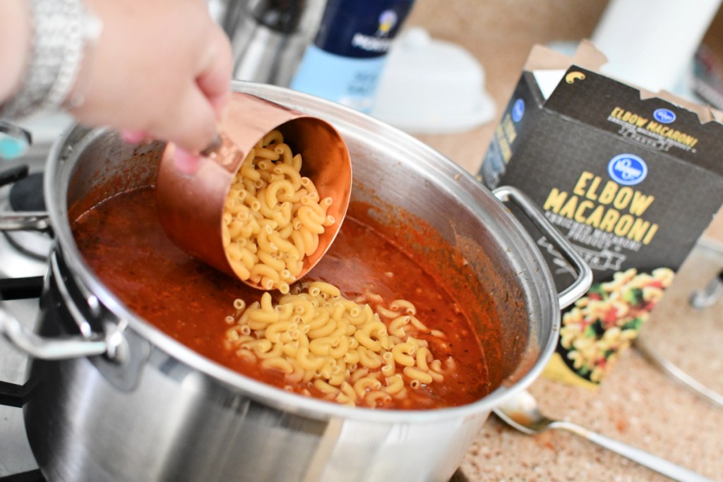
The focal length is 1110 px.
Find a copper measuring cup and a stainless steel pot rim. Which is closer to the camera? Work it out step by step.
Copper measuring cup: pixel (222, 164), depth ≈ 57.3 cm
Stainless steel pot rim: pixel (246, 382), depth ≈ 46.9 cm
Comparison: 46.9 < 57.3
Closer: stainless steel pot rim
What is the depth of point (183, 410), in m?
0.495
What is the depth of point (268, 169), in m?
0.650
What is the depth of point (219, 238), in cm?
59.2
